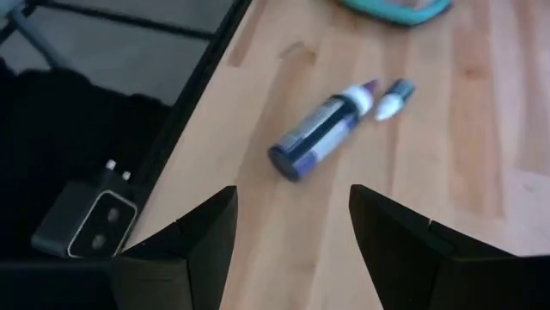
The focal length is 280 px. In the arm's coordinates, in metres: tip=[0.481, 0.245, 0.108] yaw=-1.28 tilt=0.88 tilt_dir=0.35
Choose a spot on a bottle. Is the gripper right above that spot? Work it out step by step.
Bottle: at (312, 140)
Spot straight below the gripper: (299, 253)
Error right in the picture ≈ 0.013 m
Error up in the picture ≈ 0.073 m
Picture right, in the arm's axes = (cos(yaw), sin(yaw)) = (cos(-1.28), sin(-1.28)) = (0.287, -0.958)
Picture up, in the arm's axes = (-sin(yaw), cos(yaw)) = (0.958, 0.287)
Move = error right × picture right + error up × picture up = 0.013 × (0.287, -0.958) + 0.073 × (0.958, 0.287) = (0.074, 0.008) m
Target = tip + move = (0.481, 0.245) + (0.074, 0.008) = (0.555, 0.253) m
Distance to move = √(0.074² + 0.008²) = 0.074 m
Lined up (within 0.02 m)? 0.074 ≥ 0.02, so no
